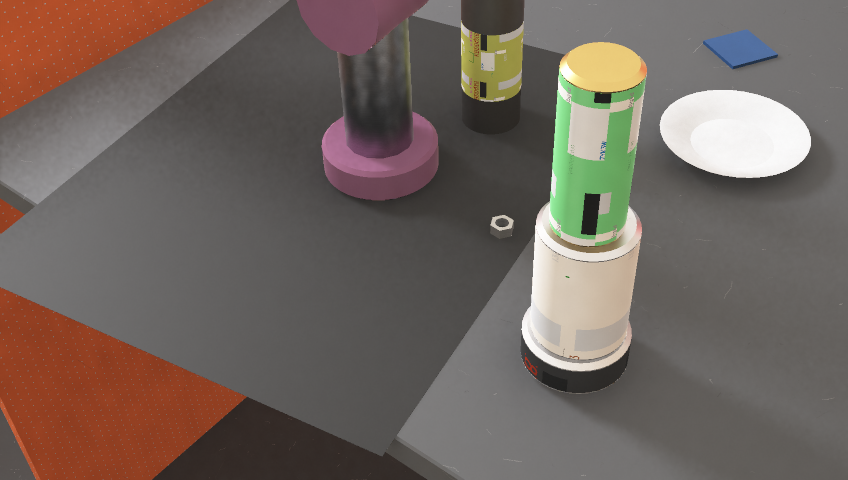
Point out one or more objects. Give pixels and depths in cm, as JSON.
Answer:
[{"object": "plate", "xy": [735, 133], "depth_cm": 102.2}, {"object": "can", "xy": [595, 142], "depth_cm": 63.6}]

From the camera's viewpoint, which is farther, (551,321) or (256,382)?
(256,382)

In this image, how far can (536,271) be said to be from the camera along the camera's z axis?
74.3 centimetres

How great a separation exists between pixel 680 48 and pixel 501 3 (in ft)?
0.97

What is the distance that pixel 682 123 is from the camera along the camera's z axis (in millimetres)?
1027

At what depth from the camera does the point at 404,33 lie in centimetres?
89.1

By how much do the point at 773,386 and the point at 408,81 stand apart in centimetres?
40.6

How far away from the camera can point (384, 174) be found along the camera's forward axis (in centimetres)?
94.5

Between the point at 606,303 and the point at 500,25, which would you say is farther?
the point at 500,25

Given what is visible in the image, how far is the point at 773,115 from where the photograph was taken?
1.03 m

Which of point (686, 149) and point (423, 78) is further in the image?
point (423, 78)

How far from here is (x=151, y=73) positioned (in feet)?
3.75

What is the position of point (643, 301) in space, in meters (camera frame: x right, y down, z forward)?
(0.184, 0.052, 0.862)

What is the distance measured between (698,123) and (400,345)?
1.348 feet

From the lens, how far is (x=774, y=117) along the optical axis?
1027 millimetres

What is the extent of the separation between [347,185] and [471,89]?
161 mm

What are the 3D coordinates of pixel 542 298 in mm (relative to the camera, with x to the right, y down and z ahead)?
(86, 42, 747)

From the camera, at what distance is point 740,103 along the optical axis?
3.428ft
